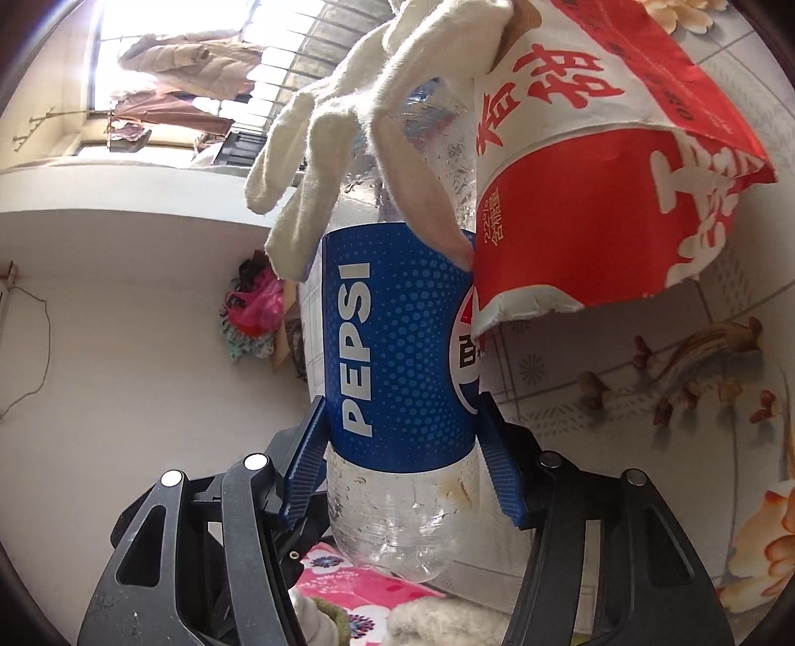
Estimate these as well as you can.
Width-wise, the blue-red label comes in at 5.3 cm.
